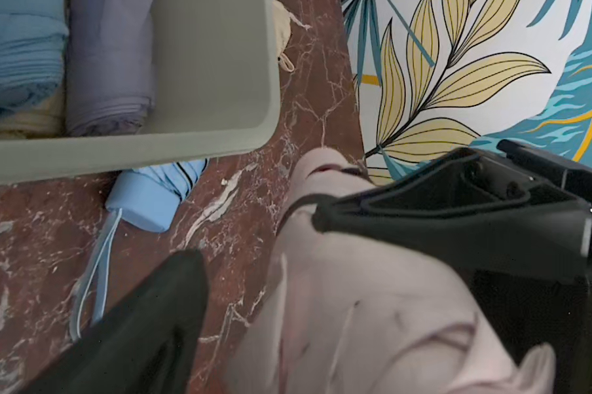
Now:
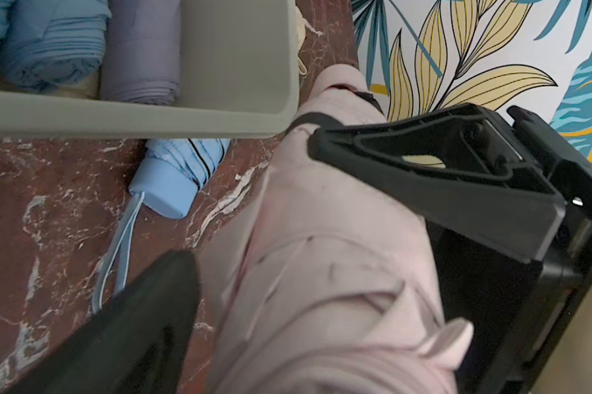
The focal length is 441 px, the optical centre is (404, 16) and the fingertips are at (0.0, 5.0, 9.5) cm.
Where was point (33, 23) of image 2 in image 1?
out of view
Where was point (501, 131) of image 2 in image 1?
[502, 162]
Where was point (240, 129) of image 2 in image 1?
[218, 149]
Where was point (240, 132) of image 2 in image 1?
[219, 151]
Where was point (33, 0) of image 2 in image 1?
out of view
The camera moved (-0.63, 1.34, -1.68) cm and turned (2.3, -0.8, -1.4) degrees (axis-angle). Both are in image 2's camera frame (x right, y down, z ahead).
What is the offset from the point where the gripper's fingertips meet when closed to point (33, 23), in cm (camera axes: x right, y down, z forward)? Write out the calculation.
In image 1: out of view, so can't triangulate
Depth ≈ 21.1 cm
Right of the camera = (x - centre x) × depth / focal length = (33 - 404) × 21.1 / 441 = -17.8 cm
Down from the camera = (y - centre y) × depth / focal length = (23 - 16) × 21.1 / 441 = 0.3 cm
From the fingertips = (right, down, depth) - fingertips = (-17.8, 0.3, 21.1) - (0.0, 5.0, 9.5) = (-17.8, -4.7, 11.6) cm
Between the fingers? no
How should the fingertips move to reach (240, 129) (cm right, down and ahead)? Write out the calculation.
In image 1: (218, 149)
Lens distortion: small
Corrected for the turn = (218, 149) rotated by (-2.3, 0.8, 1.4) degrees = (219, 163)
Parallax in y = 163 - 129 = 34 px
Pixels from centre = 163 - 16 = 147 px
Depth = (focal length × move down - pixels from centre × move ahead) / parallax = (441 × 1.34 - 147 × (-1.68)) / 34 = (590.94 - (-246.96)) / 34 = 837.9 / 34 = 24.6 cm
Right of the camera ≈ -9.2 cm
Down from the camera ≈ 5.9 cm
From the fingertips = (right, down, depth) - fingertips = (-9.2, 5.9, 24.6) - (0.0, 5.0, 9.5) = (-9.2, 0.9, 15.1) cm
Between the fingers? no
